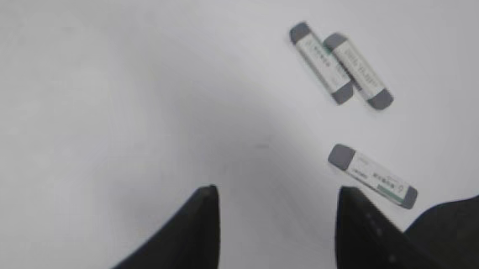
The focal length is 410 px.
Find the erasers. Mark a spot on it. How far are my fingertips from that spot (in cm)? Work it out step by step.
Where the fingertips would meet: pixel (278, 228), depth ≈ 12.0 cm
Erasers: pixel (321, 62), depth ≈ 29.5 cm
Forward = object depth - fingertip depth = 29.5 - 12.0 = 17.5 cm
Right of the fingertips ≈ 3.5 cm
Down from the fingertips ≈ -6.6 cm
Distance = √(forward² + right² + down²) = √(17.5² + 3.5² + (-6.6)²) = 19.0 cm
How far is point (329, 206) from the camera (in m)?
0.285
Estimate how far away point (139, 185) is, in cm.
25.9
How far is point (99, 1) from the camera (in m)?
0.278
